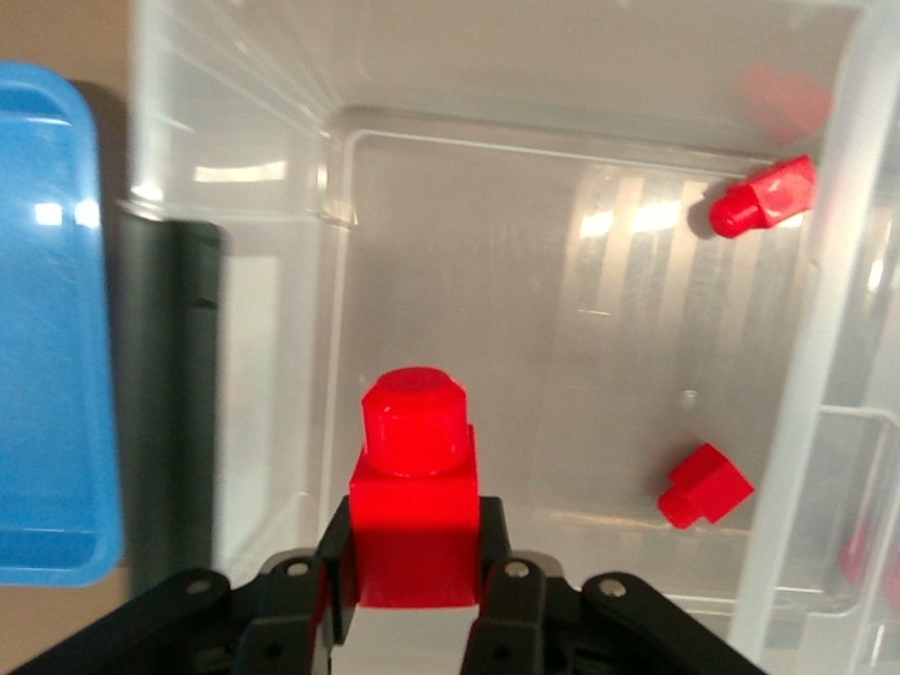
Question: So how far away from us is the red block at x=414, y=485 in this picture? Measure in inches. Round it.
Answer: I'd estimate 5 in.

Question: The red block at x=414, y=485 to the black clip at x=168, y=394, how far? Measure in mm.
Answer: Around 114 mm.

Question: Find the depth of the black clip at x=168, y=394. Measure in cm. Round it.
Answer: Around 19 cm.

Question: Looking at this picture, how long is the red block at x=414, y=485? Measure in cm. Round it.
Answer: I'd guess 6 cm.

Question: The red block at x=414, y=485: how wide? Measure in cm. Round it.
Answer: It's about 3 cm across.

